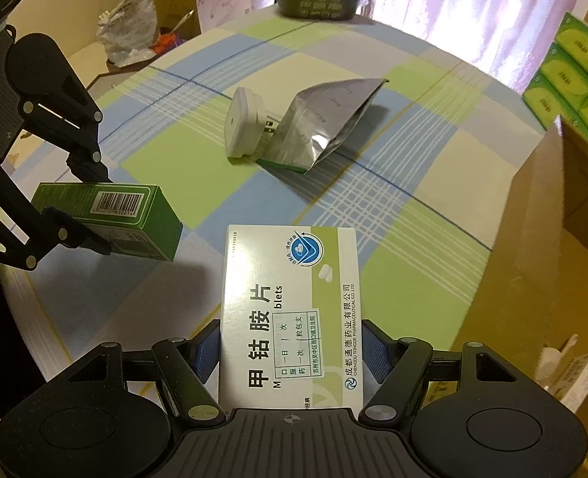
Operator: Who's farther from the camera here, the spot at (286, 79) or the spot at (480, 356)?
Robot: spot at (286, 79)
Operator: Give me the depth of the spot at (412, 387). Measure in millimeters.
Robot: 66
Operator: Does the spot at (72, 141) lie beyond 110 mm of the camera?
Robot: yep
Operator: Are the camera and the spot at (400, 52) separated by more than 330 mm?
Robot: yep
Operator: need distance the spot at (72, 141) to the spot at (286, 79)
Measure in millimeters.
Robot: 343
